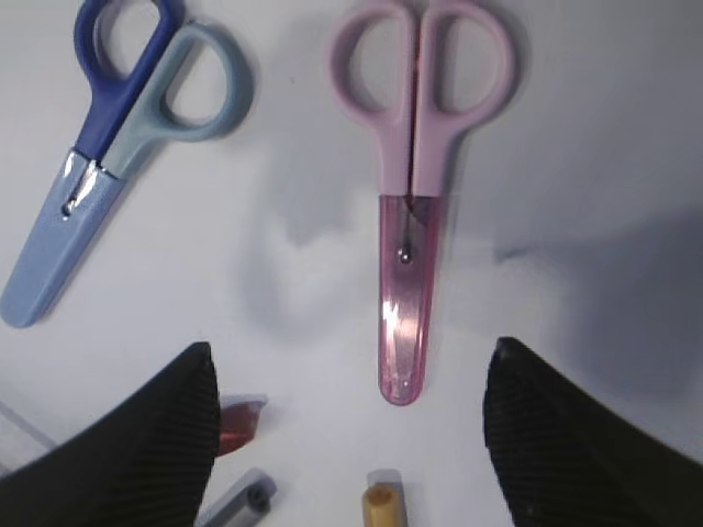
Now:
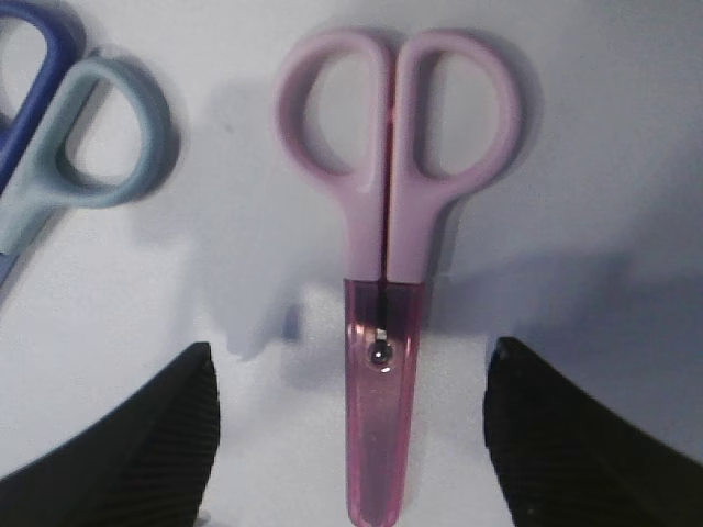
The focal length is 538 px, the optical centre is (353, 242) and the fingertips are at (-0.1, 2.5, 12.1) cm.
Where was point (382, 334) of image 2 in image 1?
[408, 239]
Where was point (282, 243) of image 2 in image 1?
[331, 167]
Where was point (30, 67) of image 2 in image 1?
[143, 34]
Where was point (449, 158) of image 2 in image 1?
[460, 98]
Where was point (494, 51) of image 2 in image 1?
[494, 14]
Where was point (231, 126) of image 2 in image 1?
[294, 77]
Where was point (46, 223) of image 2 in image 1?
[148, 156]
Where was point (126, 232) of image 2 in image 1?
[211, 162]
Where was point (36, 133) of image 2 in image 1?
[147, 84]
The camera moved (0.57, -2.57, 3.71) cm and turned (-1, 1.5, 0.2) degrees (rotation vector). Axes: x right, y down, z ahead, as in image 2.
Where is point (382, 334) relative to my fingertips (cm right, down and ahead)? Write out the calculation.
Match in image 1: (408, 239)
Lens distortion: small
Corrected for the turn = (408, 239) rotated by (1, -1.5, -0.2) degrees = (394, 229)
Parallax in y = 229 − 334 = -105 px
Pixels from centre = 229 − 242 = -13 px
Depth = (focal length × move down − pixels from centre × move ahead) ÷ parallax = (538 × (-2.57) − (-13) × 3.71) ÷ (-105) = (-1382.66 − (-48.23)) ÷ (-105) = -1334.43 ÷ (-105) = 12.7 cm
Right of the camera = (x − centre x) × depth ÷ focal length = (382 − 353) × 12.7 ÷ 538 = 0.7 cm
Down from the camera = (y − centre y) × depth ÷ focal length = (334 − 242) × 12.7 ÷ 538 = 2.2 cm
Offset = (right, down, depth) − fingertips = (0.7, 2.2, 12.7) − (-0.1, 2.5, 12.1) = (0.8, -0.3, 0.6) cm
Between the fingers? maybe
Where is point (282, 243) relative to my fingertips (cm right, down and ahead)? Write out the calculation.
Match in image 1: (331, 167)
Lens distortion: small
Corrected for the turn = (331, 167) rotated by (1, -1.5, -0.2) degrees = (317, 157)
Parallax in y = 157 − 243 = -86 px
Pixels from centre = 157 − 242 = -85 px
Depth = (focal length × move down − pixels from centre × move ahead) ÷ parallax = (538 × (-2.57) − (-85) × 3.71) ÷ (-86) = (-1382.66 − (-315.35)) ÷ (-86) = -1067.31 ÷ (-86) = 12.4 cm
Right of the camera = (x − centre x) × depth ÷ focal length = (282 − 353) × 12.4 ÷ 538 = -1.6 cm
Down from the camera = (y − centre y) × depth ÷ focal length = (243 − 242) × 12.4 ÷ 538 = 0.0 cm
Offset = (right, down, depth) − fingertips = (-1.6, 0.0, 12.4) − (-0.1, 2.5, 12.1) = (-1.5, -2.5, 0.3) cm
Between the fingers? no
